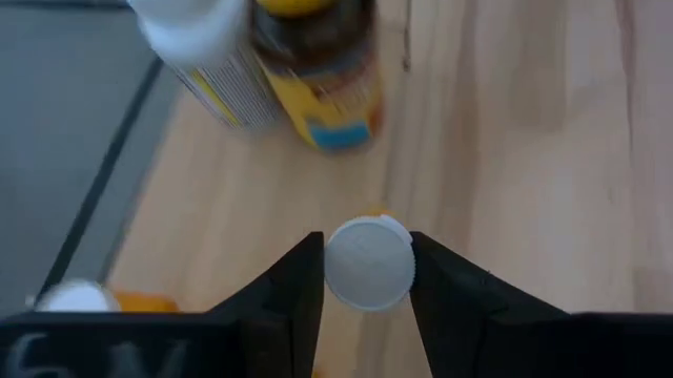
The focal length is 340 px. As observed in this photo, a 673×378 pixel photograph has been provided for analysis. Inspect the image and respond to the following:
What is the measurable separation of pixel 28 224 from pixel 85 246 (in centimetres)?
30.6

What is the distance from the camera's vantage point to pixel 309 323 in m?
0.076

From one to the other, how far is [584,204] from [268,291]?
277 millimetres

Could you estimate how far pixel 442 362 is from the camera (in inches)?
3.12

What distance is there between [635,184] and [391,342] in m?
0.220

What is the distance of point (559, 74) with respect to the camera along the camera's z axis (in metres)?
0.298

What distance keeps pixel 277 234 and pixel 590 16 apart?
0.346 metres

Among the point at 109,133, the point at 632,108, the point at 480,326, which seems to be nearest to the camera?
the point at 480,326

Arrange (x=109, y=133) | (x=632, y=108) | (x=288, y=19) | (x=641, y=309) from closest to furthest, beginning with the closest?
1. (x=288, y=19)
2. (x=641, y=309)
3. (x=632, y=108)
4. (x=109, y=133)

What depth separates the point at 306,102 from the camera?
20.0 centimetres

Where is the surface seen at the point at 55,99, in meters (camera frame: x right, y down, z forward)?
(-1.351, -0.444, 1.600)

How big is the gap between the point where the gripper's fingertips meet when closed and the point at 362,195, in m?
0.135

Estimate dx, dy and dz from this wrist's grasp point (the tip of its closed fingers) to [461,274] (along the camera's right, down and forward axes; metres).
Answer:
(0.017, -0.001, -0.034)

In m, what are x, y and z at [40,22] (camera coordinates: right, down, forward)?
(-1.633, -0.930, 1.844)

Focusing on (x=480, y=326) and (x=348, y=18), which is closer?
(x=480, y=326)

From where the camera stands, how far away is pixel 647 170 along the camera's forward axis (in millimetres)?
258

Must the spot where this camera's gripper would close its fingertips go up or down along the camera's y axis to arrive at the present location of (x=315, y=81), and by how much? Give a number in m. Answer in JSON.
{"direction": "up", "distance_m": 0.078}

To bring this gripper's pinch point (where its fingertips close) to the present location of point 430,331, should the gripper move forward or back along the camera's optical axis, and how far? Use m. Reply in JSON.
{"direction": "back", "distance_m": 0.025}

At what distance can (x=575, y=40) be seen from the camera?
12.09 inches

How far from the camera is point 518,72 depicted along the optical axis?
1.001ft

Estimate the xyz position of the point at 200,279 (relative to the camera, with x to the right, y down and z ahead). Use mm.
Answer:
(-99, 63, 243)

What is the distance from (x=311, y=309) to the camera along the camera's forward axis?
78mm

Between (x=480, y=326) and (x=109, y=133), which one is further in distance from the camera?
(x=109, y=133)

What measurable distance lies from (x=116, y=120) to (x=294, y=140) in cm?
155.2

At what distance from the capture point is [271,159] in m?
0.265

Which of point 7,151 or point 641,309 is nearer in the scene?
point 641,309

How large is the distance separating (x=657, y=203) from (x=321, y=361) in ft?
0.879
